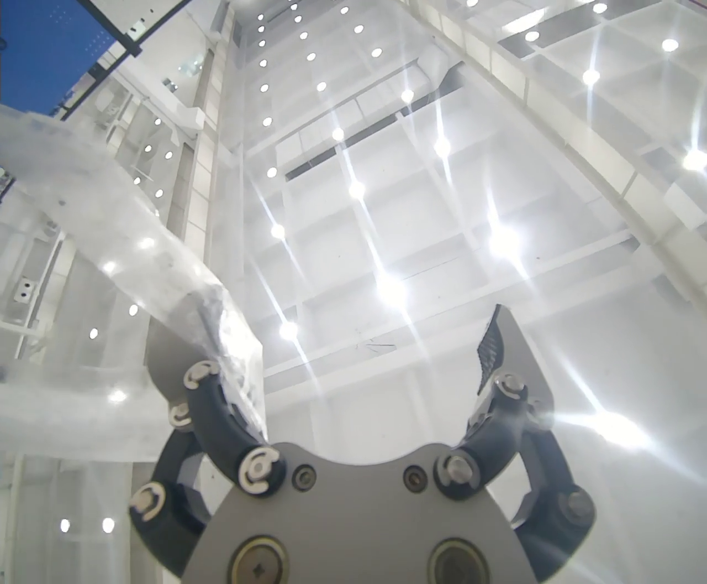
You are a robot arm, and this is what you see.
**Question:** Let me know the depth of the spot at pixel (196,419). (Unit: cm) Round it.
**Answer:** 7 centimetres.

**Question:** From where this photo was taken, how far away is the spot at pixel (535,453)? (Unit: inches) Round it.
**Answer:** 3 inches.

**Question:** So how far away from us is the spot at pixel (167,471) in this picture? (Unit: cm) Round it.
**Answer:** 7 centimetres.

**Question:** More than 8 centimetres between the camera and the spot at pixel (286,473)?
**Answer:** No.

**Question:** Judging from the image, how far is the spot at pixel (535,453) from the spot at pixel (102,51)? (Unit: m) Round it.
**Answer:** 2.56 metres.

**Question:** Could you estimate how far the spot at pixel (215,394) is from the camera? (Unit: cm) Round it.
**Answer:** 8 centimetres.

